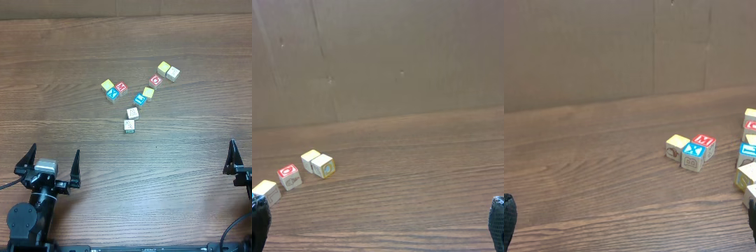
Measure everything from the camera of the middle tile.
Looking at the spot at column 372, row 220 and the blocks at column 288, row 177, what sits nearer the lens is the spot at column 372, row 220.
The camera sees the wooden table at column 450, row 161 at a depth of 16.4 in.
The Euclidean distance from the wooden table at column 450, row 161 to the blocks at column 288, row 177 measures 11.5 in.
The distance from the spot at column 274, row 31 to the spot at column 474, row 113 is 21.4 in.
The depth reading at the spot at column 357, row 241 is 11.5 in.
